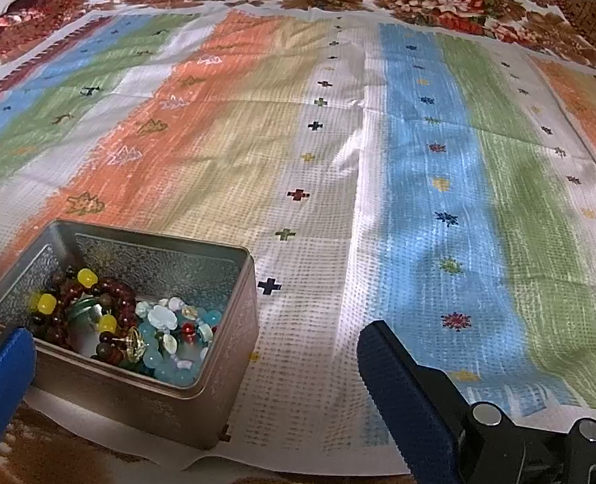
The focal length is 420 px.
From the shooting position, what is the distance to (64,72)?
591 mm

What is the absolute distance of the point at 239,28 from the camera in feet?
2.340

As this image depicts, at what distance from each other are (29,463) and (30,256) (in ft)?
0.462

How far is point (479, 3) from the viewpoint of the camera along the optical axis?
0.869 metres

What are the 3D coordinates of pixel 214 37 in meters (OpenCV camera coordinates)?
(-0.137, -0.370, 0.684)

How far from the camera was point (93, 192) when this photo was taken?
1.223 ft

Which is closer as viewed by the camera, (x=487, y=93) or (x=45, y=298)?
(x=45, y=298)

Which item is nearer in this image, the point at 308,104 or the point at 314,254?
the point at 314,254

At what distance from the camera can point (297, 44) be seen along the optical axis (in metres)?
0.660

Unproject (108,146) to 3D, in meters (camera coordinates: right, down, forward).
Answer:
(-0.210, -0.108, 0.428)

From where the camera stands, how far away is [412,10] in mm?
841

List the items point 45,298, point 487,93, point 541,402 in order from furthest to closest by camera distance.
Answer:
1. point 487,93
2. point 45,298
3. point 541,402

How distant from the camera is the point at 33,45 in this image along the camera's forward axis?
0.720 metres

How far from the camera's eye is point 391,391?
0.095m

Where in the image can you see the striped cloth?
[430, 154]

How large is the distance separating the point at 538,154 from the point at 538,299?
24.7 centimetres

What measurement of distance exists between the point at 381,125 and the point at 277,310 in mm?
286

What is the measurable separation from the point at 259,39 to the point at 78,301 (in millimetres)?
582
